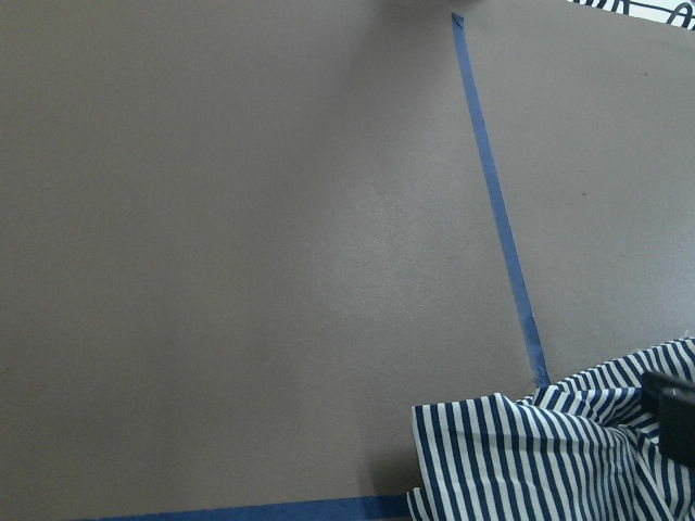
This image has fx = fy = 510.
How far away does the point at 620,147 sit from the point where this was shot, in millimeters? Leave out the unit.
393

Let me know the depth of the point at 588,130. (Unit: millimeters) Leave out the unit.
390

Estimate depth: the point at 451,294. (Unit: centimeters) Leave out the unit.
29.2

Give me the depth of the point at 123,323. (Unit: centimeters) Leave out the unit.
23.6

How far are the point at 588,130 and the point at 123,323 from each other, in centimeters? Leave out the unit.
35.4

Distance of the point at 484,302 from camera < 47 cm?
Yes

